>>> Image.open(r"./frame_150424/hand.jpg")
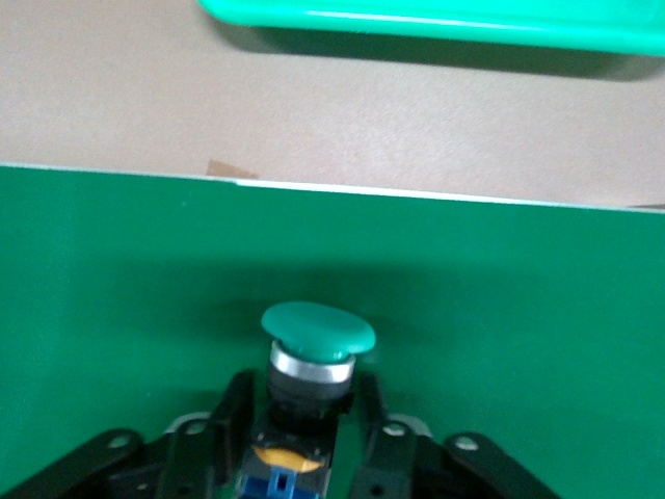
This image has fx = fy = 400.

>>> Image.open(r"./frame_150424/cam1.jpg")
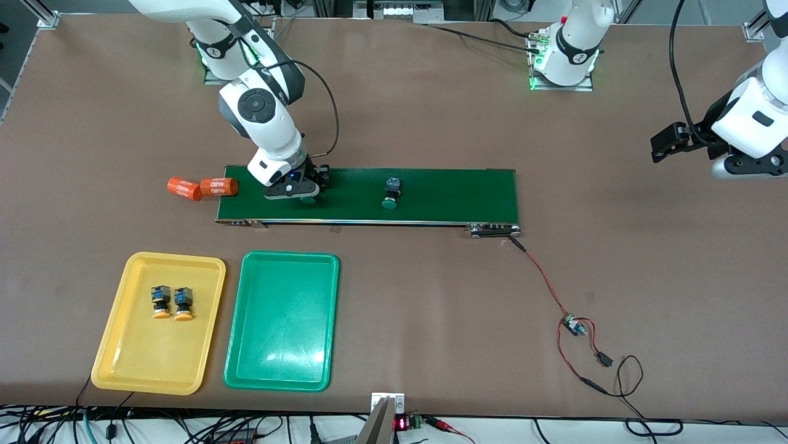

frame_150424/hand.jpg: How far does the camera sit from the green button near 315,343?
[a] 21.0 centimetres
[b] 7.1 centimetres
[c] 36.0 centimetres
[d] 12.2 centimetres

[d] 12.2 centimetres

